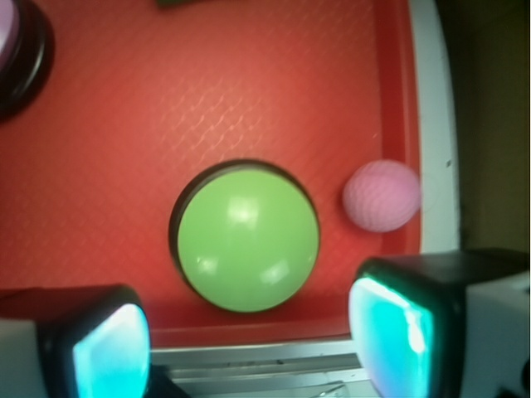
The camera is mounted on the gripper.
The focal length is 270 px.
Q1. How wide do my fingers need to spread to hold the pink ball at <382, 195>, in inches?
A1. roughly 1.6 inches

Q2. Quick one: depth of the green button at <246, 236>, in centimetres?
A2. roughly 13.6 centimetres

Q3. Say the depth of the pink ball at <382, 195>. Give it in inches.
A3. roughly 5.6 inches

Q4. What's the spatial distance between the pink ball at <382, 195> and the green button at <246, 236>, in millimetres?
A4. roughly 75 millimetres

